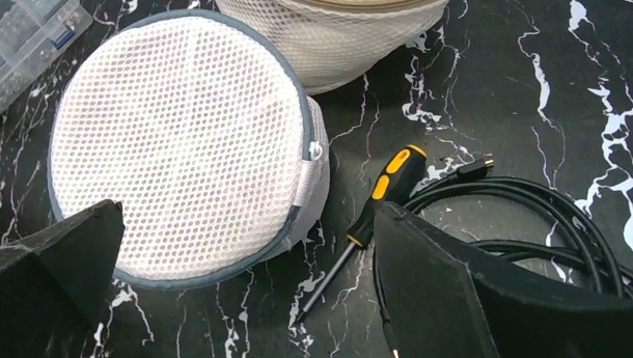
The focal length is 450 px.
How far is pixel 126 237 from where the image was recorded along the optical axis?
24.0cm

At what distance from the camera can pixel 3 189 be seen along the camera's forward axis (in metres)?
0.44

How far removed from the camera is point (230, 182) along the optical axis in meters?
0.24

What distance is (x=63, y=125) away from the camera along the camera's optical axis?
0.25 meters

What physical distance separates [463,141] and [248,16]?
18.9cm

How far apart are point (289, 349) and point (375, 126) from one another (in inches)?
7.34

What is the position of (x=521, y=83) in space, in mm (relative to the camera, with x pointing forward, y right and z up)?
(363, 158, 75)

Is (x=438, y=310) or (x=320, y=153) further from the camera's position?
(x=320, y=153)

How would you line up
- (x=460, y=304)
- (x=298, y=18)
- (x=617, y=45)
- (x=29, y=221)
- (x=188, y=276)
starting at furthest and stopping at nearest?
(x=29, y=221)
(x=617, y=45)
(x=298, y=18)
(x=188, y=276)
(x=460, y=304)

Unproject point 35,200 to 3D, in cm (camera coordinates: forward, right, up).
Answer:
(42.3, -28.1, -2.2)

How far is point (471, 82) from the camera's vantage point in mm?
371

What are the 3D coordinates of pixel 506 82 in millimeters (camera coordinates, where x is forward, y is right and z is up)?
(366, 148, 76)

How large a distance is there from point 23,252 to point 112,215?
0.149ft

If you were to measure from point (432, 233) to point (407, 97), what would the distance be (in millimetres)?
281

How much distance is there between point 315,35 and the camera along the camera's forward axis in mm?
308

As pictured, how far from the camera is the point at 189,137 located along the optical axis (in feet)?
0.83

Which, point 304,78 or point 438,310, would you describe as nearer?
point 438,310

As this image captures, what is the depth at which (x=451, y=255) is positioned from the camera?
98mm

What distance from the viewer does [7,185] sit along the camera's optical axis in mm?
437

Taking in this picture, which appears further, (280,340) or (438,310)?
(280,340)

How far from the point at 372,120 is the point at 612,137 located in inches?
6.65

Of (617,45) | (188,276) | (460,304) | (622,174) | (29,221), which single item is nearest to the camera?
(460,304)

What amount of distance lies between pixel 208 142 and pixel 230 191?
1.31 inches
